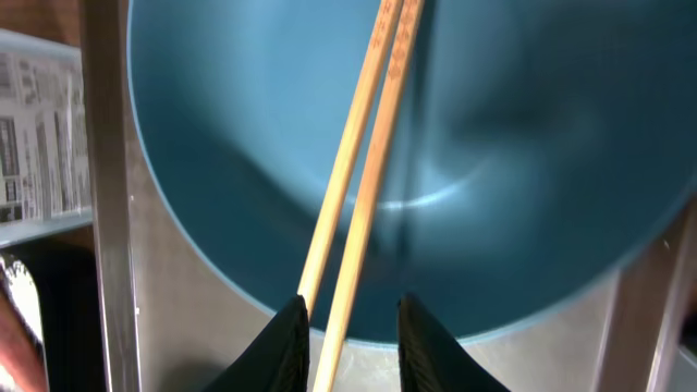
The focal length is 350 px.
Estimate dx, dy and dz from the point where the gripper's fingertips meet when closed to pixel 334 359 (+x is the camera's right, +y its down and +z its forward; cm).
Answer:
(-0.4, 2.4, 3.1)

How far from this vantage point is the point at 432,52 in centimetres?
15.1

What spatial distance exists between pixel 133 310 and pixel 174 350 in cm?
4.3

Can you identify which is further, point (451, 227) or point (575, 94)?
point (451, 227)

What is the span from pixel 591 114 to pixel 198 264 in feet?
0.704

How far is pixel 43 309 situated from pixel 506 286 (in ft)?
0.904

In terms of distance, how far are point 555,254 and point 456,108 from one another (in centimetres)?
7.0

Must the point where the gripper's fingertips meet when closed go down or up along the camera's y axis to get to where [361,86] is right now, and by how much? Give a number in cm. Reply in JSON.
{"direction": "up", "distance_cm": 7.5}

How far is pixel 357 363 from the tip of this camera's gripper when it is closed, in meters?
0.108

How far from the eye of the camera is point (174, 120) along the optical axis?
0.163 metres

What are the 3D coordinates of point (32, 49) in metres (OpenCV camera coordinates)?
(-0.171, -0.079, 0.191)

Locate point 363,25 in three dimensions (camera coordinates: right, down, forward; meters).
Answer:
(0.008, -0.077, 0.160)

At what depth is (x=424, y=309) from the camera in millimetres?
79

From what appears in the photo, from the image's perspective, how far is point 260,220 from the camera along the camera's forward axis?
0.563 feet

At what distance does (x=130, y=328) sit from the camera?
25.3 cm

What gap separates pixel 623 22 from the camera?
109mm

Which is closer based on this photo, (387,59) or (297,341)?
(297,341)

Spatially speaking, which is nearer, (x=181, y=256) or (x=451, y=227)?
(x=451, y=227)

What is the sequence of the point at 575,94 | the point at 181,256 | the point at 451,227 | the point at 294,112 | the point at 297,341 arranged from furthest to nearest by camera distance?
the point at 181,256, the point at 294,112, the point at 451,227, the point at 575,94, the point at 297,341

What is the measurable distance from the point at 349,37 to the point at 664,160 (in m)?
0.126

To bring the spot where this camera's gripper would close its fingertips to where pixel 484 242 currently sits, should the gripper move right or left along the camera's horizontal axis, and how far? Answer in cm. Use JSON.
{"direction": "right", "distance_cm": 5.6}

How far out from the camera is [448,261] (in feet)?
0.482

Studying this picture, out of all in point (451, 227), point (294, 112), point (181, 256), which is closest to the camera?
point (451, 227)

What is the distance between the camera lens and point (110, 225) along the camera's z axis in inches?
9.45

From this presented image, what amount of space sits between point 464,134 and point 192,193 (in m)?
0.124

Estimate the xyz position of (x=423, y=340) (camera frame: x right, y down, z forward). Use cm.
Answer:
(1.5, 2.8, 6.8)

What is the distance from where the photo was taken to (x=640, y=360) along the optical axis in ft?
0.437
